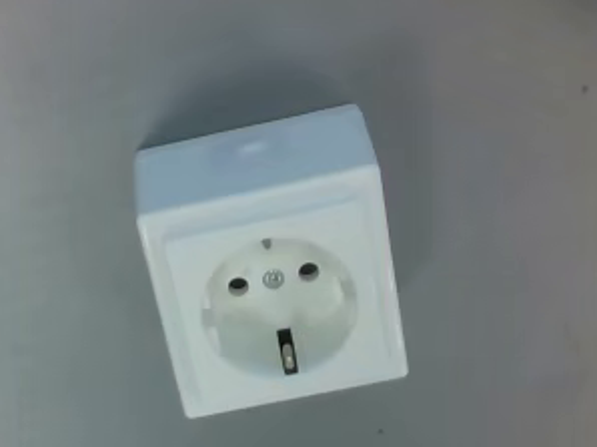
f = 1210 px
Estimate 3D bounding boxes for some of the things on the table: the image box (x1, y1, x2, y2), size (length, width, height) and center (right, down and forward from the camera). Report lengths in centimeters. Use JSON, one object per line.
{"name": "white power socket", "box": [136, 106, 407, 417], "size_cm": [6.0, 6.0, 5.1], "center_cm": [-0.8, 0.8, 32.7]}

